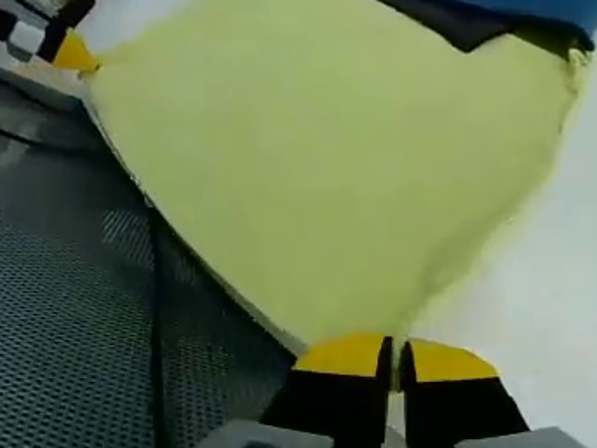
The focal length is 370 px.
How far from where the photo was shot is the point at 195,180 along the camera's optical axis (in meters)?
0.232

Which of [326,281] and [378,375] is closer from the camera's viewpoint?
[378,375]

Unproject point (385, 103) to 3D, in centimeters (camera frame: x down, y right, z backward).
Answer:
(-7.2, 5.1, -20.6)

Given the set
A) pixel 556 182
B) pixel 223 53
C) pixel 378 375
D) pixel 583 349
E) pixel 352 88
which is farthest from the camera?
pixel 223 53

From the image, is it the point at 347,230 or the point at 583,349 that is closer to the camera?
the point at 583,349

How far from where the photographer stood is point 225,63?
0.269m

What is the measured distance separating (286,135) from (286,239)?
67 millimetres

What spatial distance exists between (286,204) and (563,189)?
0.149 metres

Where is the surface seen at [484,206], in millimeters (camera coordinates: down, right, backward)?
(-7, 91, -165)

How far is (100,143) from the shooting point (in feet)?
0.974

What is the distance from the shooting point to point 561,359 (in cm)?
12.7

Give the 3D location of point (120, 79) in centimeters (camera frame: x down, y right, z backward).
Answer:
(-13.3, -18.8, -32.1)

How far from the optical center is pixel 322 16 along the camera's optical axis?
0.256 m

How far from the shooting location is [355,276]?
0.575ft

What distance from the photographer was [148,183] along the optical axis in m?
0.247

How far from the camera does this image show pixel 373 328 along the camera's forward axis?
0.537ft

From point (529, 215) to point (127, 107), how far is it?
320 mm

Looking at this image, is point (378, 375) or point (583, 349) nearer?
point (378, 375)

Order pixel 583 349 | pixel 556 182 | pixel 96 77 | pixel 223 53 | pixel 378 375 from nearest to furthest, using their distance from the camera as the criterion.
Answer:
pixel 378 375
pixel 583 349
pixel 556 182
pixel 223 53
pixel 96 77

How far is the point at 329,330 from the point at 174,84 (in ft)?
0.755

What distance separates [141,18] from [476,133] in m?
0.400

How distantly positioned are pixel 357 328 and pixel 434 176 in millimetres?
86

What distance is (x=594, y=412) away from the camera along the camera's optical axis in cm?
11.1
